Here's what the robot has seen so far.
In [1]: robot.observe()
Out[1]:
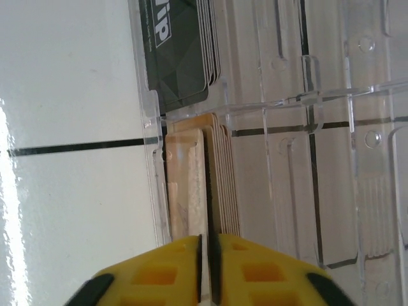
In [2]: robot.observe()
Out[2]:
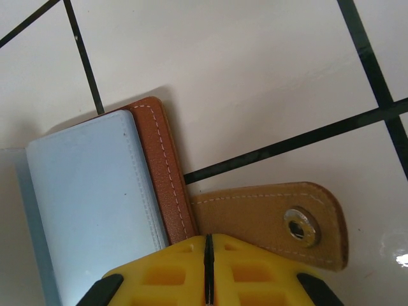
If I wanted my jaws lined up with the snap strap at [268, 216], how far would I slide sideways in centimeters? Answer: 2.0 centimeters to the right.
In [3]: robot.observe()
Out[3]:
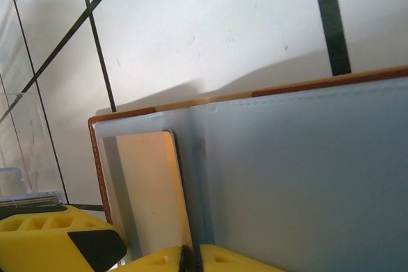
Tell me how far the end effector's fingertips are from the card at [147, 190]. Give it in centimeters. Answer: Roughly 2.9 centimeters.
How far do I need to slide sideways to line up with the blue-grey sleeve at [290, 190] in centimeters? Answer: 2.2 centimeters to the right.
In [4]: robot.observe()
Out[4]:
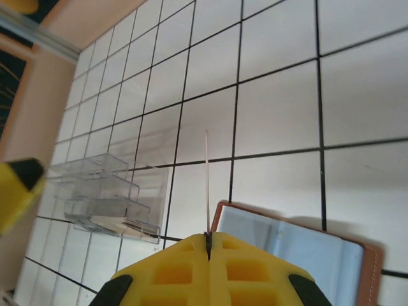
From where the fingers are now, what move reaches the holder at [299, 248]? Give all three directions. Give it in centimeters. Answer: 7.9 centimeters to the right, 9.4 centimeters down, 8.8 centimeters forward.
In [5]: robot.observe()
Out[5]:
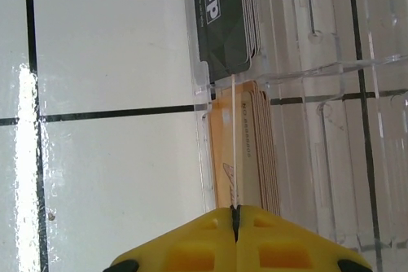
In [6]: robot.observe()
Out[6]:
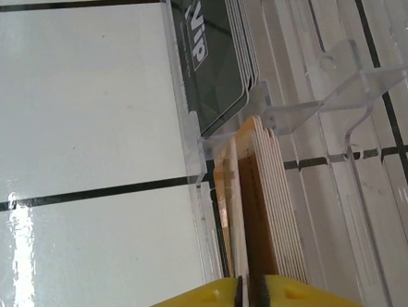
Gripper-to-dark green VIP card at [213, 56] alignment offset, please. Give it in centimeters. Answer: 1.5 centimeters to the left, 4.5 centimeters up.
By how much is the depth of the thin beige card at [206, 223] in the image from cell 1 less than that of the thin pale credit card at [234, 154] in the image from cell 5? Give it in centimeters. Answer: 4.7 centimeters.
